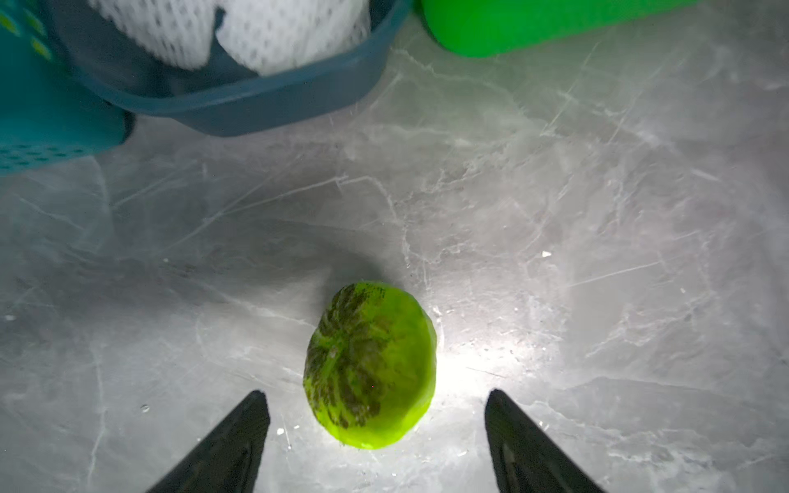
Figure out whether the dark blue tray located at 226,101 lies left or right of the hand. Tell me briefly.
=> Left.
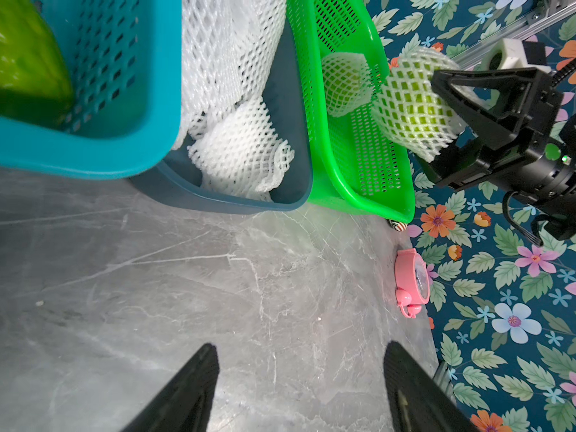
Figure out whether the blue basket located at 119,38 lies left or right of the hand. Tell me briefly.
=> Left.
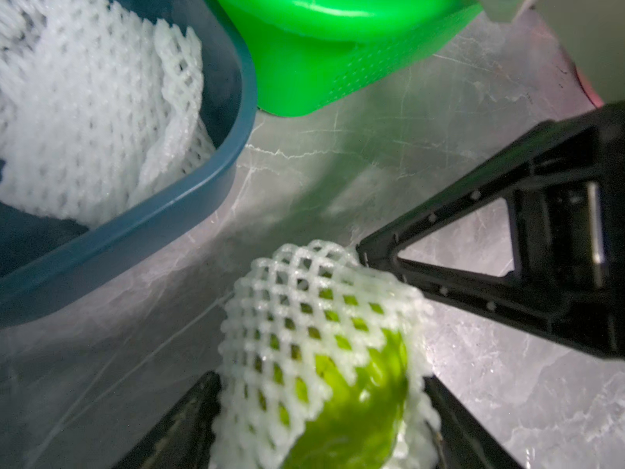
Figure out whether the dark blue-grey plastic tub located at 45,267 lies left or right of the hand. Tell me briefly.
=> Left.
